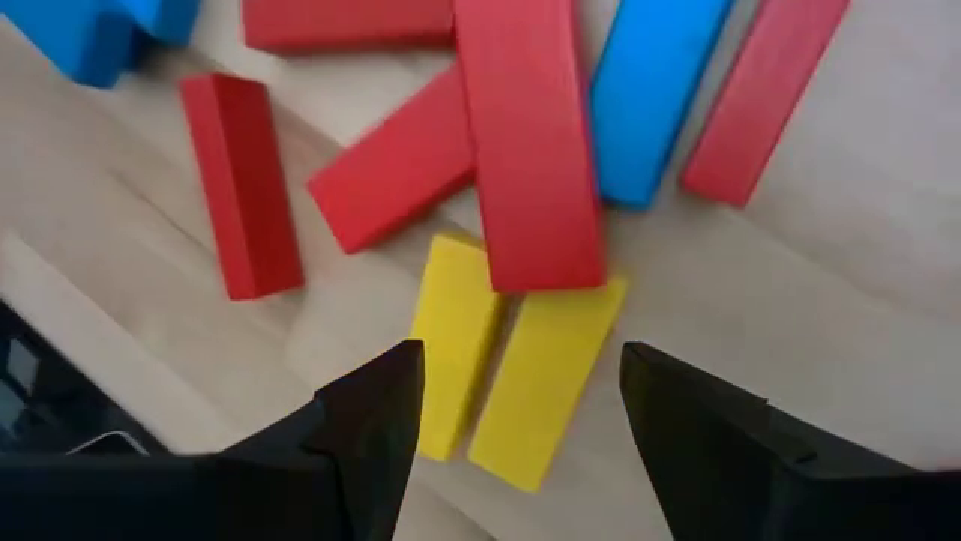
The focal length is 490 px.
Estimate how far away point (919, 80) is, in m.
0.11
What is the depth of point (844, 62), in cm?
11.5
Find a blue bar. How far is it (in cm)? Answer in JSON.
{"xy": [653, 96], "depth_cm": 11.8}
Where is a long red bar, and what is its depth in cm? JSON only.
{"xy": [526, 143], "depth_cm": 11.9}
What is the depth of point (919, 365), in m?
0.12
